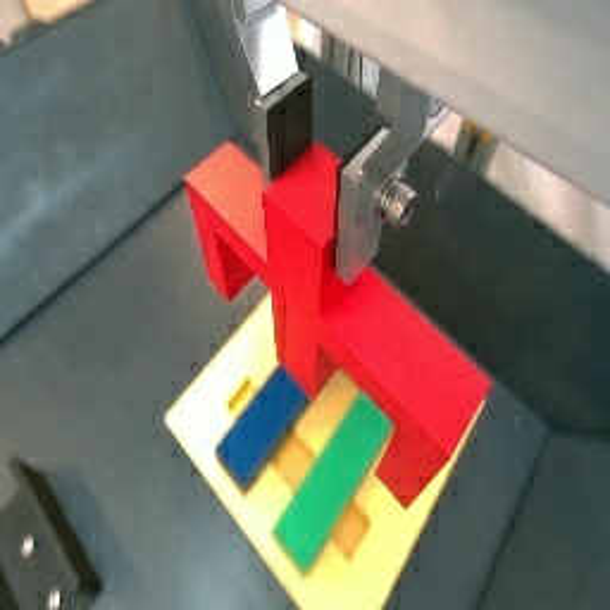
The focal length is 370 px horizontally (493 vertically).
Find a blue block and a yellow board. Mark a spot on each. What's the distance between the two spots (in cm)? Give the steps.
Blue block: at (263, 420), depth ≈ 33.8 cm
Yellow board: at (210, 422), depth ≈ 36.3 cm
Gap in the image plane ≈ 5.4 cm
Depth gap = 36.3 - 33.8 = 2.5 cm
Distance = √(gap in the image plane² + depth gap²) = √(5.4² + 2.5²) = 6.0 cm
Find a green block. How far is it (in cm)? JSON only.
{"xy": [332, 468], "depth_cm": 32.2}
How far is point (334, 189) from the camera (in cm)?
14.5
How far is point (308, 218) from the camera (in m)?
0.14
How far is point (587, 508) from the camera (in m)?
0.34
